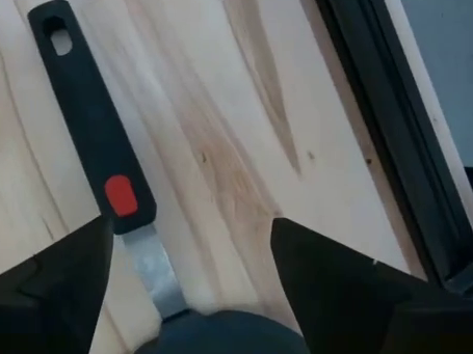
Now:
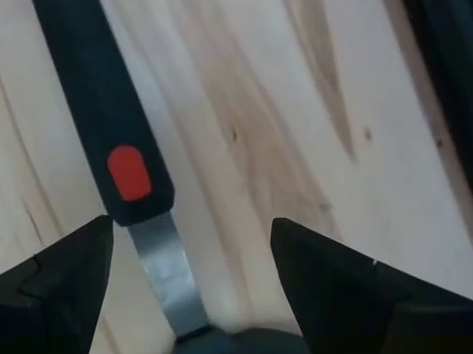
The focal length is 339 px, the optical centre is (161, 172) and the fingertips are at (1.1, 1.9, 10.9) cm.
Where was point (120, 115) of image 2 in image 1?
[112, 150]
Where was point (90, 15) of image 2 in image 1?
[87, 72]
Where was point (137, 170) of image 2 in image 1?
[127, 194]
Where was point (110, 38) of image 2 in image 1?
[103, 89]
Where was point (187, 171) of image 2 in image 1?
[167, 188]
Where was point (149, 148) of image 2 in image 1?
[135, 175]
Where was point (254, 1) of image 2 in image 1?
[217, 53]
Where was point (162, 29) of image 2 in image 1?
[144, 76]
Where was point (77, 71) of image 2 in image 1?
[78, 115]
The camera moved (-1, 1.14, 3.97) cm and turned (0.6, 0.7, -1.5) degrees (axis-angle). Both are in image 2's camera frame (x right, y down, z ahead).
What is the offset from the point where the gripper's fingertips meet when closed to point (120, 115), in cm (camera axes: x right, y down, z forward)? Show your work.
Match in image 1: (112, 150)
Lens distortion: small
Without the rotation = (112, 150) rotated by (-0.6, -0.7, 1.5) degrees = (108, 152)
Disparity in y = 152 − 115 = 37 px
Pixels from centre = 152 − 172 = -20 px
Depth = (focal length × move down − pixels from centre × move ahead) / disparity = (339 × 1.14 − (-20) × 3.97) / 37 = (386.46 − (-79.4)) / 37 = 465.86 / 37 = 12.6 cm
Right of the camera = (x − centre x) × depth / focal length = (120 − 161) × 12.6 / 339 = -1.5 cm
Down from the camera = (y − centre y) × depth / focal length = (115 − 172) × 12.6 / 339 = -2.1 cm
Offset = (right, down, depth) − fingertips = (-1.5, -2.1, 12.6) − (1.1, 1.9, 10.9) = (-2.6, -4.0, 1.7) cm
Between the fingers? no
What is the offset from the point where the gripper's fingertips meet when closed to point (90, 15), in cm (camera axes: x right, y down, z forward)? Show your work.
Match in image 1: (87, 72)
Lens distortion: small
Without the rotation = (87, 72) rotated by (-0.6, -0.7, 1.5) degrees = (85, 74)
Disparity in y = 74 − 15 = 59 px
Pixels from centre = 74 − 172 = -98 px
Depth = (focal length × move down − pixels from centre × move ahead) / disparity = (339 × 1.14 − (-98) × 3.97) / 59 = (386.46 − (-389.06)) / 59 = 775.52 / 59 = 13.1 cm
Right of the camera = (x − centre x) × depth / focal length = (90 − 161) × 13.1 / 339 = -2.7 cm
Down from the camera = (y − centre y) × depth / focal length = (15 − 172) × 13.1 / 339 = -6.1 cm
Offset = (right, down, depth) − fingertips = (-2.7, -6.1, 13.1) − (1.1, 1.9, 10.9) = (-3.8, -8.0, 2.2) cm
Between the fingers? no
